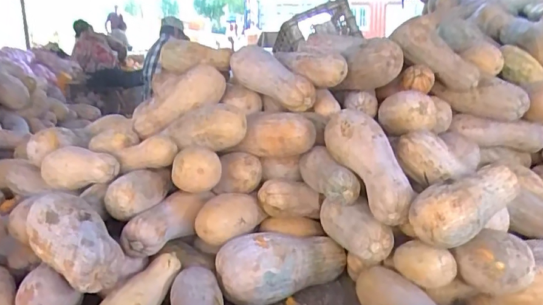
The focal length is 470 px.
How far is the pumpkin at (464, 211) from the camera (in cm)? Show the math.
Edges: (411, 225), (519, 187)
True span ≈ 31.0 cm
Span in pixels = sqrt((519 - 411)^2 + (225 - 187)^2) = 114 px
Distance = focal length * true span / span in pixels = 470 * 31.0 / 114 = 127.8 cm
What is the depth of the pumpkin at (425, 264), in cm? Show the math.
Edges: (393, 254), (456, 275)
True span ≈ 17.6 cm
Span in pixels = sqrt((456 - 393)^2 + (275 - 254)^2) = 66 px
Distance = focal length * true span / span in pixels = 470 * 17.6 / 66 = 125.3 cm
